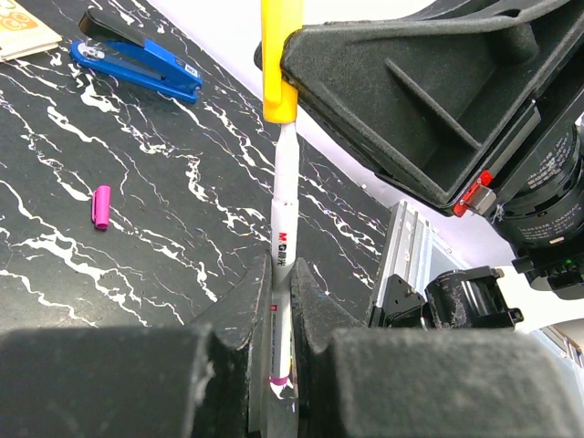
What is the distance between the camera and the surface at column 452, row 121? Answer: Roughly 4.9 in.
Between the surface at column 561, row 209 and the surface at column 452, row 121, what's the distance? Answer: Roughly 4.4 in.
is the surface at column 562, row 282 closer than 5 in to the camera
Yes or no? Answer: No.
